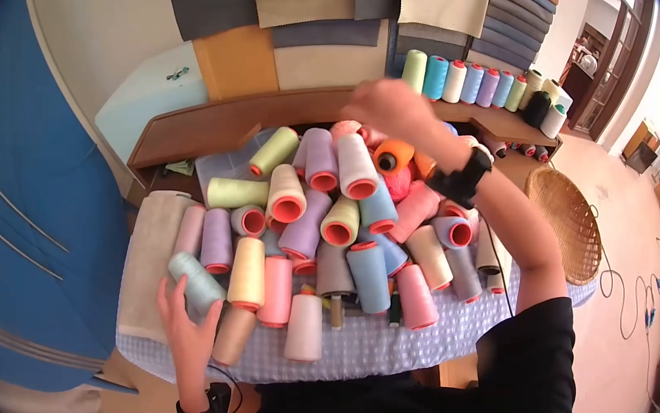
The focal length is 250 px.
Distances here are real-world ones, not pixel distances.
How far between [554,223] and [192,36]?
39.68 inches

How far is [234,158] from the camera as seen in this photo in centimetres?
51.6

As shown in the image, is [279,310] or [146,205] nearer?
[279,310]

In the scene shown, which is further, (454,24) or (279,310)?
(454,24)

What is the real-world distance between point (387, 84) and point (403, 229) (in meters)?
0.231

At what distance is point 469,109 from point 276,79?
1.630 ft

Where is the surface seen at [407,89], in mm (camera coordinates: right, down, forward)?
(88, -134, 258)

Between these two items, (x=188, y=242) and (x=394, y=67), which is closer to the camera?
(x=188, y=242)

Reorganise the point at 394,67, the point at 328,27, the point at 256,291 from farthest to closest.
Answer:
the point at 394,67 > the point at 328,27 > the point at 256,291

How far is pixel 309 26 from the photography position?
0.435 m

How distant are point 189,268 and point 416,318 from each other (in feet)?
1.172

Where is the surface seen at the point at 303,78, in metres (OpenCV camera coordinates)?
(-0.066, -0.320, 0.575)

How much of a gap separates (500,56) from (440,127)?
1.609ft

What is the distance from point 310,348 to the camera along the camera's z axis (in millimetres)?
332

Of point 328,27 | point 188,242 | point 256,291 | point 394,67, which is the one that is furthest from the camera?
point 394,67

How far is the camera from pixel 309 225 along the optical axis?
367 millimetres

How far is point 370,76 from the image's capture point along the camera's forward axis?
0.565 meters

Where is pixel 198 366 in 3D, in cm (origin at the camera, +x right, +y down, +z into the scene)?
(-16.5, 20.1, 23.9)

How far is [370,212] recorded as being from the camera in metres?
0.371

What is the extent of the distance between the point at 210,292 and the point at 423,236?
34.5cm

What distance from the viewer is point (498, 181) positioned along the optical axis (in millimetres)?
217

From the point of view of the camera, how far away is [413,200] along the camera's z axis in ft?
1.272

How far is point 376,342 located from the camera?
14.42 inches
